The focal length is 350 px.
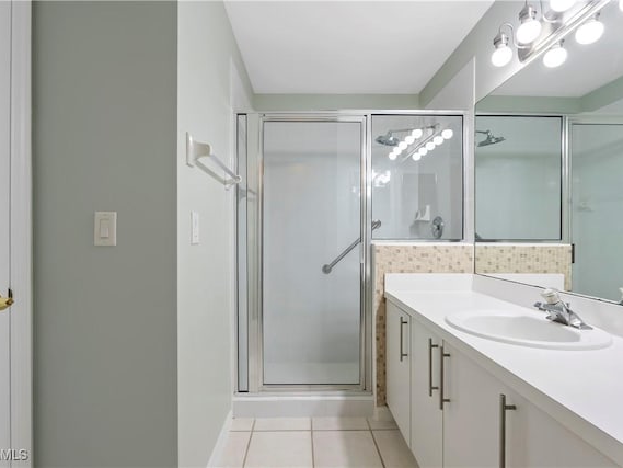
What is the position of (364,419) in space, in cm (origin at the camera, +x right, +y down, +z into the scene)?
(33, 116, 220)

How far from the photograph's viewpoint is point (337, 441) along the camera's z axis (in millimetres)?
1961

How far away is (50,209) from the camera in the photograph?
114 centimetres

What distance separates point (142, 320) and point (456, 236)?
6.30ft

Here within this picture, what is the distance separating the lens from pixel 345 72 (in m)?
2.79

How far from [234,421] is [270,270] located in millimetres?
966

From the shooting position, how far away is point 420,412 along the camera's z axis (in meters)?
1.56

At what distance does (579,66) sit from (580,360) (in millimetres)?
1136

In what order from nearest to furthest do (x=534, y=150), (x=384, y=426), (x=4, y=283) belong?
(x=4, y=283), (x=534, y=150), (x=384, y=426)

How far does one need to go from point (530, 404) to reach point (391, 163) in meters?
1.73

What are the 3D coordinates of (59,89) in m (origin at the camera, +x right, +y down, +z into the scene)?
(-0.84, -0.48, 1.14)

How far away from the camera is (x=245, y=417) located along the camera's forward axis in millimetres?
2220

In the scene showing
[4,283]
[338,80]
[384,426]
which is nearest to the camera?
[4,283]

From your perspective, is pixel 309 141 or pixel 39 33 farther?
pixel 309 141

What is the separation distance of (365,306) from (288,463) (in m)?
0.99

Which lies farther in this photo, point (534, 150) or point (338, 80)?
point (338, 80)

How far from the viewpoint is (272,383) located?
231cm

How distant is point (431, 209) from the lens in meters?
2.35

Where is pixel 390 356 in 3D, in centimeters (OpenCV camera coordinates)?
(47, 74, 211)

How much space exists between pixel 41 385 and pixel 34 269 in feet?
1.29

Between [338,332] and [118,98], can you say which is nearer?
[118,98]

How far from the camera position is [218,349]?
6.04 feet

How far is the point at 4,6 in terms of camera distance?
1041 mm
